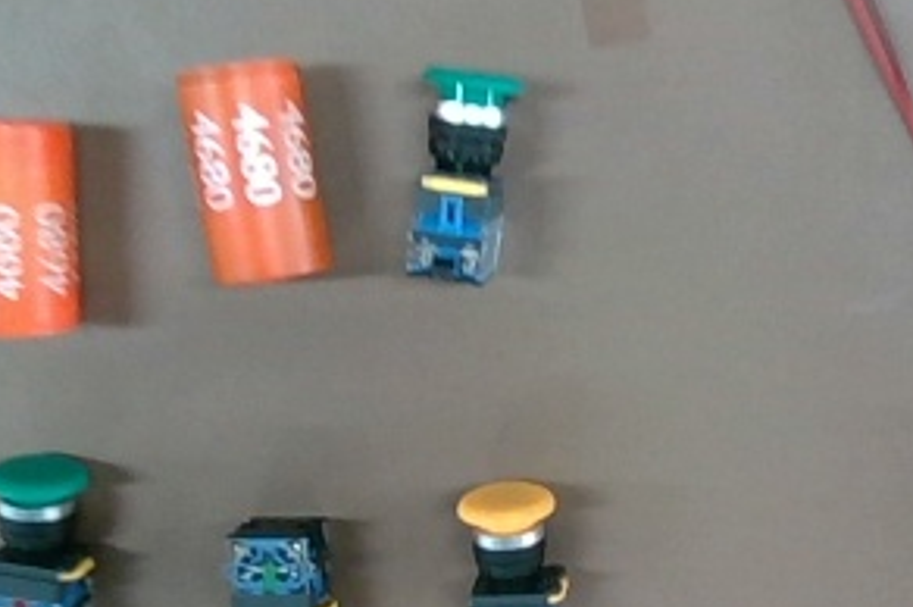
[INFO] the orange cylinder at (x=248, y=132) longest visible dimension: 7.9 centimetres
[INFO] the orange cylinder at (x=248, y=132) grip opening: 4.3 centimetres
